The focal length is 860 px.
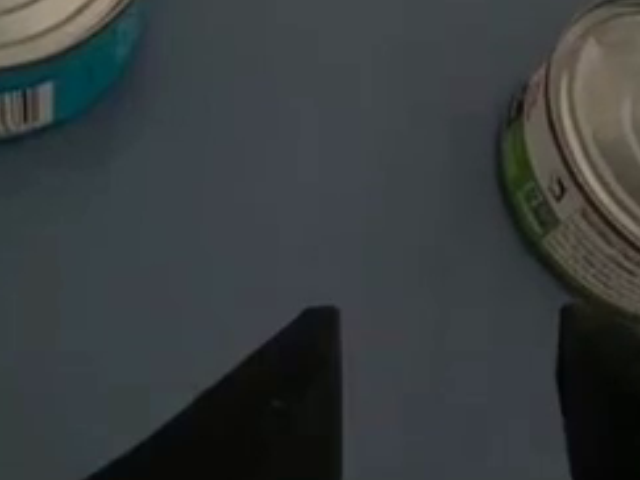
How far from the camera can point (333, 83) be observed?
0.23m

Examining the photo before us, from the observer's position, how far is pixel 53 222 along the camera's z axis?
193mm

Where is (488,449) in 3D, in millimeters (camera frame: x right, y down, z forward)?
(39, 48, 198)

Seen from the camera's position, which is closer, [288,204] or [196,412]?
[196,412]

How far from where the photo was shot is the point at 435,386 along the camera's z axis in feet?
0.66

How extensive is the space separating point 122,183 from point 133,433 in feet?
0.19

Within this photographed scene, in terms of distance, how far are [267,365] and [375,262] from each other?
0.405 ft

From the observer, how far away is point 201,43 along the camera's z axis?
22.1 centimetres

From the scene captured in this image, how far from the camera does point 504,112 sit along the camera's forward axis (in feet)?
0.78

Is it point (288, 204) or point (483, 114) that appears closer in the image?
point (288, 204)

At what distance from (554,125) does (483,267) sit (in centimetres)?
4.0

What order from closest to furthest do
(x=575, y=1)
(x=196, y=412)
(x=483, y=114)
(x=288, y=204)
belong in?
(x=196, y=412) → (x=288, y=204) → (x=483, y=114) → (x=575, y=1)

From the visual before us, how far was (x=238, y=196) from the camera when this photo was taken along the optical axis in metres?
0.21

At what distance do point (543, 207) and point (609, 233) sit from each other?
19mm

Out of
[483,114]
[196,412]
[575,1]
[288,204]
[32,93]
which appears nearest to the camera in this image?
[196,412]

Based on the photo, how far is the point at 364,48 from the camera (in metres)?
0.23

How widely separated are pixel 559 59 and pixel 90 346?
0.13 metres

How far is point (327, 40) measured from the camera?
232 millimetres

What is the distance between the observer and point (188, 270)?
19.6cm

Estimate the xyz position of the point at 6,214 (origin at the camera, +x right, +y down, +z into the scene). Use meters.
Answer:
(-0.068, -0.006, 0.191)

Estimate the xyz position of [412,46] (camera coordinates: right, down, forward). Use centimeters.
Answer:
(2.6, -5.5, 23.9)

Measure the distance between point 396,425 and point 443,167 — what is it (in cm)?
7.0

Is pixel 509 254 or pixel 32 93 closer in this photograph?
pixel 32 93
